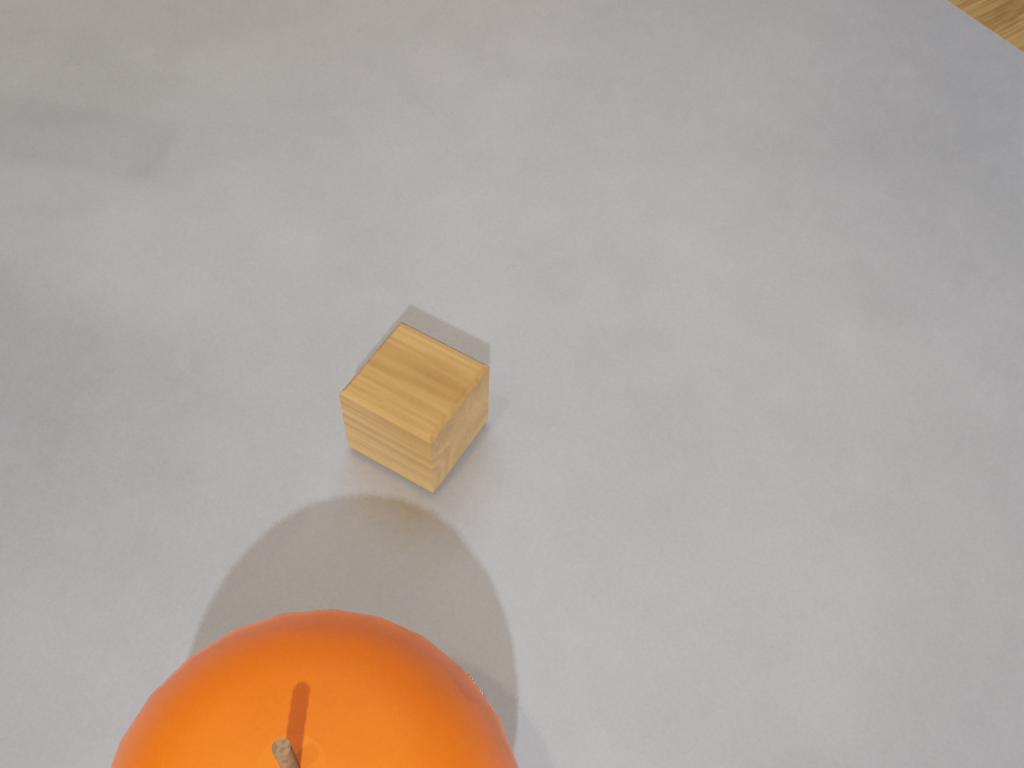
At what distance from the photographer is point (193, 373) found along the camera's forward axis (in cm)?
26.3

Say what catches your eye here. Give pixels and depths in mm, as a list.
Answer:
- cube (416,405): 232 mm

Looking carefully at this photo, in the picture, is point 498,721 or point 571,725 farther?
point 571,725

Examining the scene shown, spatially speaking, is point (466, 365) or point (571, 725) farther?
point (466, 365)

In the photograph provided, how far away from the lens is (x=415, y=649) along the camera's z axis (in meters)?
0.17

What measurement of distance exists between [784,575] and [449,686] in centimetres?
9.9

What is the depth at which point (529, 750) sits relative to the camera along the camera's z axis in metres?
0.21

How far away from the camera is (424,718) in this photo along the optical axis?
0.16 meters

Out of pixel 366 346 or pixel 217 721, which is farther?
pixel 366 346

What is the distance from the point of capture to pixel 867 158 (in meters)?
0.32

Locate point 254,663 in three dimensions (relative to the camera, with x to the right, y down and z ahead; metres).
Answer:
(-0.039, 0.042, 0.163)

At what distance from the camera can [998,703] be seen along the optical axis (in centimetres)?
22.3

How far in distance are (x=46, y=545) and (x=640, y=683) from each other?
13.2cm

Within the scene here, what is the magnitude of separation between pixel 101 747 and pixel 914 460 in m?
0.19

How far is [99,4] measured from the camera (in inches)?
13.54

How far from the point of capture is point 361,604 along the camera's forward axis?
231 mm

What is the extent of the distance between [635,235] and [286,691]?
0.18m

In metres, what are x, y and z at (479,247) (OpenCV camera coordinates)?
(-0.009, -0.037, 0.290)
